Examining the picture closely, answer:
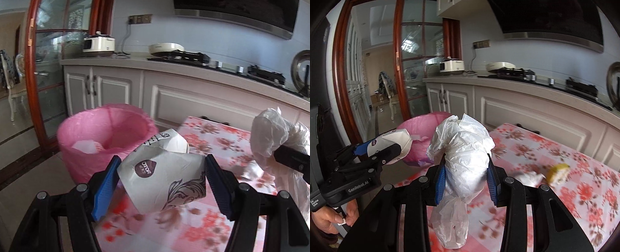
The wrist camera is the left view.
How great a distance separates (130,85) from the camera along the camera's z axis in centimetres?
75.1

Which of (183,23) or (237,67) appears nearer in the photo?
(237,67)

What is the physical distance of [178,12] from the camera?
0.88 m

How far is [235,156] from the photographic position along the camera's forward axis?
1.267 ft

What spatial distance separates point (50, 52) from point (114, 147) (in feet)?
3.75

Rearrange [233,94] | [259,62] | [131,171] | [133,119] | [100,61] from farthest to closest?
[259,62] > [100,61] > [233,94] > [133,119] > [131,171]

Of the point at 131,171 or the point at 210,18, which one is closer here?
the point at 131,171

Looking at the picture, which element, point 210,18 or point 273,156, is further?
point 210,18

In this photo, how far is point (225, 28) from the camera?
0.85 metres

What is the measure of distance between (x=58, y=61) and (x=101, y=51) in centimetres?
45.1

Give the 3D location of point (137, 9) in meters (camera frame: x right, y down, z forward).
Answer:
(-0.178, -1.067, 1.081)

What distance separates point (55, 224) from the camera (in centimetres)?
5.6

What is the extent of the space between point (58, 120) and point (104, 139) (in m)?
1.12

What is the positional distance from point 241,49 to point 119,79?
889mm

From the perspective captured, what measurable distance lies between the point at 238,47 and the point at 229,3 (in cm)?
34.5

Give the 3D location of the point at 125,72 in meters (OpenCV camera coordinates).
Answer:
(-0.155, -0.272, 0.731)

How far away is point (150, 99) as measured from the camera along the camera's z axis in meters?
0.72

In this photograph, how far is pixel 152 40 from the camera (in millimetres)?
1154

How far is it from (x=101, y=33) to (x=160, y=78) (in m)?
1.14

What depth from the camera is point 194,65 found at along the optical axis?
66.7 cm

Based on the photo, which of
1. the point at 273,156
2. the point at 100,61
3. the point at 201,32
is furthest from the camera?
the point at 201,32

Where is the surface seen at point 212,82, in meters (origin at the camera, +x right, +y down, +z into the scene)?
(0.231, -0.175, 0.550)

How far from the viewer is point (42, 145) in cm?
109.3
